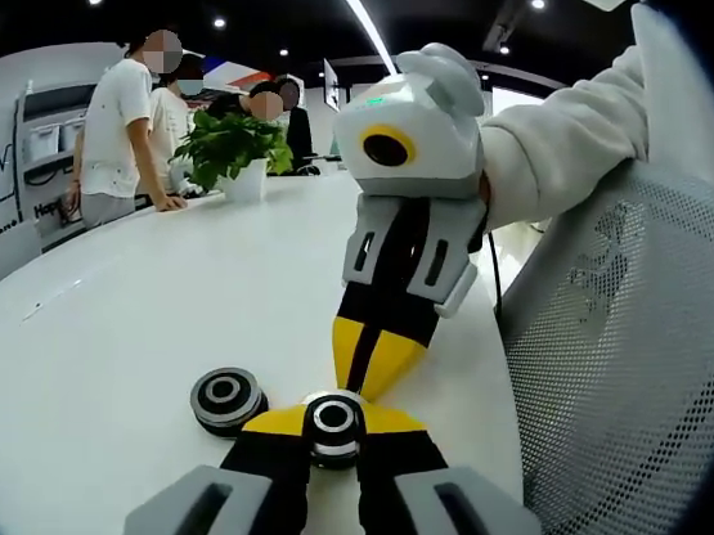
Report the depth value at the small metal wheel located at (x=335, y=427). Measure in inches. about 4.3 in
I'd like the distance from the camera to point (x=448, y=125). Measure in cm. about 10.8 cm
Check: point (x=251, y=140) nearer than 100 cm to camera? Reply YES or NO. YES
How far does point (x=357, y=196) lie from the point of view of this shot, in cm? about 81.1 cm
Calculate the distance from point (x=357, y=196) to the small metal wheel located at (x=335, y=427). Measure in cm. about 76.0 cm
